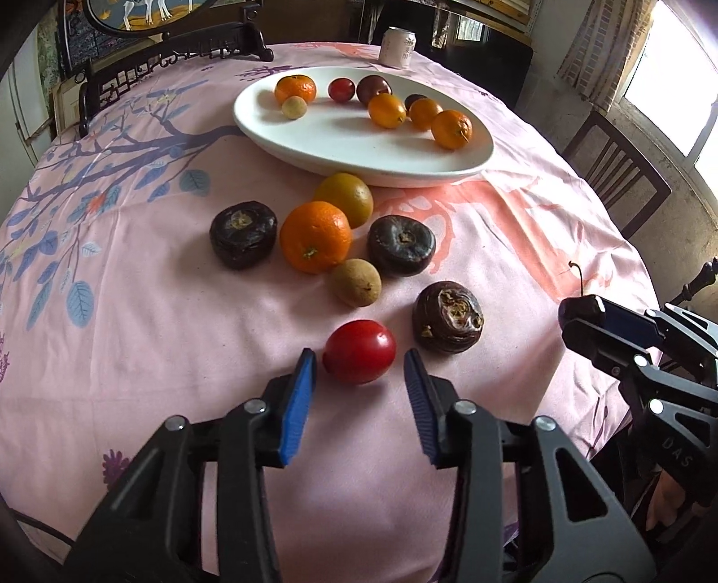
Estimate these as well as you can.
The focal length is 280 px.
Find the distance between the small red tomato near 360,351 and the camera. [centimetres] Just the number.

11

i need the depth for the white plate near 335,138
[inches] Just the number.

9

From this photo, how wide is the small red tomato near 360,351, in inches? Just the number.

1

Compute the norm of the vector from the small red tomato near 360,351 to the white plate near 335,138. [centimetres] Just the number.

19

